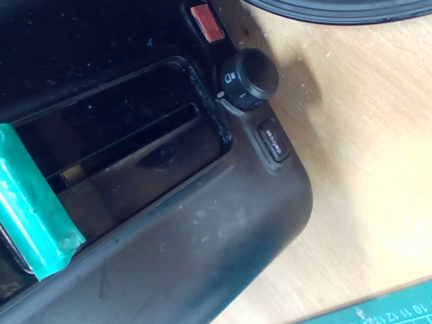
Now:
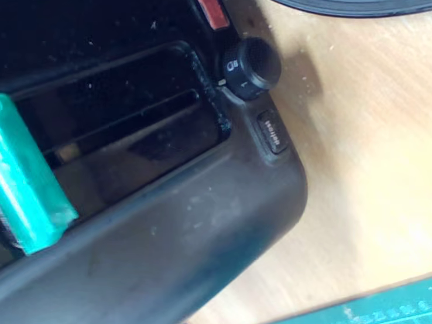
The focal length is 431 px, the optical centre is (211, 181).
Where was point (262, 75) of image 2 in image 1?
[260, 85]
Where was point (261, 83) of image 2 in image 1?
[260, 93]
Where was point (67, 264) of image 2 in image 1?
[78, 287]
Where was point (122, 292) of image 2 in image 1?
[134, 311]
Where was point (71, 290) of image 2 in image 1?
[83, 312]
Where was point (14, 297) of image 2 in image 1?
[28, 323]
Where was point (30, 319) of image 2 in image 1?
out of view
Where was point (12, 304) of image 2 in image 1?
out of view
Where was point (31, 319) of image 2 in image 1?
out of view
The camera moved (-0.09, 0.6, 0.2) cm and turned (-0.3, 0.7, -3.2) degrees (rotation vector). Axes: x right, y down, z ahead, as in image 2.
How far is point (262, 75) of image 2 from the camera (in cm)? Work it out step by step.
In image 1: (260, 85)
Lens distortion: small
Without the rotation = (260, 85) rotated by (0.3, -0.7, 3.2) degrees = (260, 86)
Parallax in y = 86 − 75 = 11 px
Pixels from centre = 86 − 181 = -95 px
Depth = (focal length × move down − pixels from centre × move ahead) ÷ parallax = (431 × 0.6 − (-95) × 0.2) ÷ 11 = (258.6 − (-19)) ÷ 11 = 277.6 ÷ 11 = 25.2 cm
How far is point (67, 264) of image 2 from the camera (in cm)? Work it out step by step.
In image 1: (78, 287)
Lens distortion: small
Without the rotation = (78, 287) rotated by (0.3, -0.7, 3.2) degrees = (67, 277)
Parallax in y = 277 − 264 = 13 px
Pixels from centre = 277 − 181 = 96 px
Depth = (focal length × move down − pixels from centre × move ahead) ÷ parallax = (431 × 0.6 − 96 × 0.2) ÷ 13 = (258.6 − 19.2) ÷ 13 = 239.4 ÷ 13 = 18.4 cm
